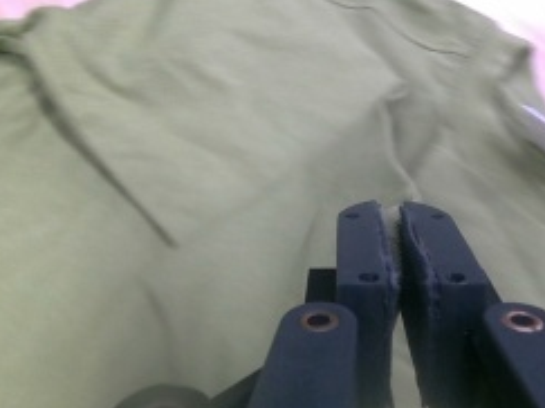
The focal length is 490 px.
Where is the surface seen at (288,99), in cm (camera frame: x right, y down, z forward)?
(0.8, -4.6, 21.8)

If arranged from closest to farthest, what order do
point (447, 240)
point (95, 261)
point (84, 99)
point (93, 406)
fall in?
point (447, 240) < point (93, 406) < point (95, 261) < point (84, 99)

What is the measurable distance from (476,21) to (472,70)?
32 mm

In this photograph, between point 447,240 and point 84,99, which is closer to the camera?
point 447,240

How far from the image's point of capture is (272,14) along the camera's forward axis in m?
0.24

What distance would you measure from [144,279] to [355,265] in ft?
0.35

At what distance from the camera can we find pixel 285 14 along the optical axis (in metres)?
0.25

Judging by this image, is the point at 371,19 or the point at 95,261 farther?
the point at 371,19

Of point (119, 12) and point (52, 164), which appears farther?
point (119, 12)

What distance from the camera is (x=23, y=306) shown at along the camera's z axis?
6.59 inches

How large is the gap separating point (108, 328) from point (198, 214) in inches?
1.91

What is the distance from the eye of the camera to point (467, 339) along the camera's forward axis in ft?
0.24

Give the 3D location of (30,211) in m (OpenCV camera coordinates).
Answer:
(-0.083, 0.003, 0.184)

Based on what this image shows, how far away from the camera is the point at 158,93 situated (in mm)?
212

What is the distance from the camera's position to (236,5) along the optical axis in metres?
0.25

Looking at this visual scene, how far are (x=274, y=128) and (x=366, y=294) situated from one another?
138 millimetres

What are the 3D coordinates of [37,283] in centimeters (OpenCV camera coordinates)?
(-7.6, 2.6, 17.1)

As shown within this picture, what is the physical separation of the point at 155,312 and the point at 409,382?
0.09m

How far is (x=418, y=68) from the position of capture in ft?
0.75

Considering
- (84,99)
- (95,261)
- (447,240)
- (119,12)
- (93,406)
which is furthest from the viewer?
(119,12)

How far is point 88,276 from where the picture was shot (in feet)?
0.57

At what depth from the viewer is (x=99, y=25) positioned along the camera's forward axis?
9.00 inches
